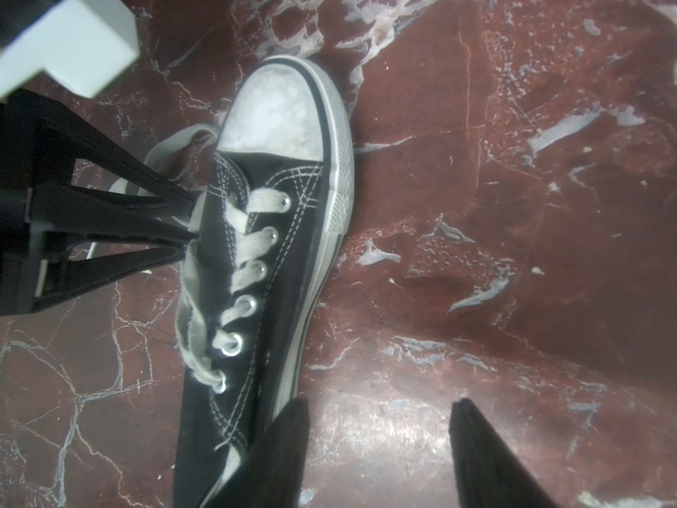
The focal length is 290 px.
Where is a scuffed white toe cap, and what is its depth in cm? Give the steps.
Position in the image: (272, 119)
Opposite edges: (270, 153), (280, 64)
Size in pixels = sqrt((280 - 270)**2 + (153 - 64)**2) = 90 px
Real size ~ 4.4 cm
Depth = focal length * real size / size in pixels = 290 * 4.4 / 90 = 14.2 cm
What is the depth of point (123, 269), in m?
0.161
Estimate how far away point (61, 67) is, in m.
0.097
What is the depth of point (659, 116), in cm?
13.4
